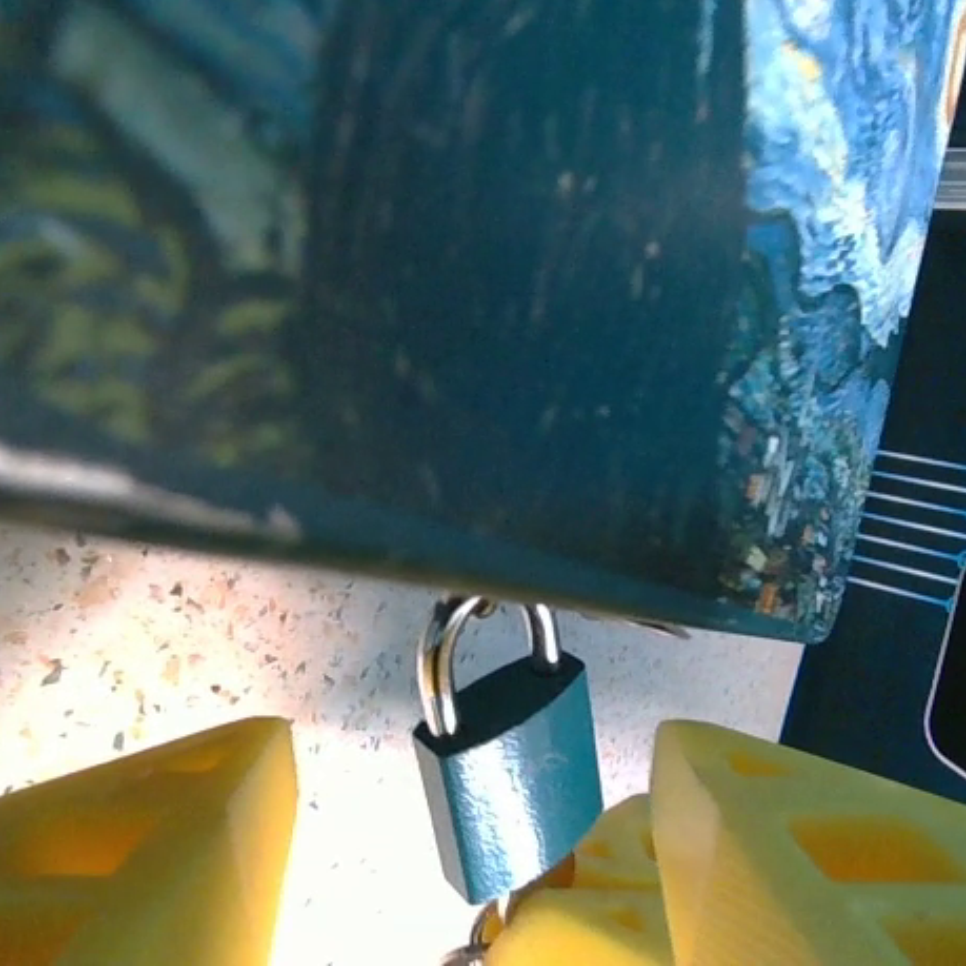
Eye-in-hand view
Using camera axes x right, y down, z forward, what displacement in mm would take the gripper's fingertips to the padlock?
[4, 0, 4]
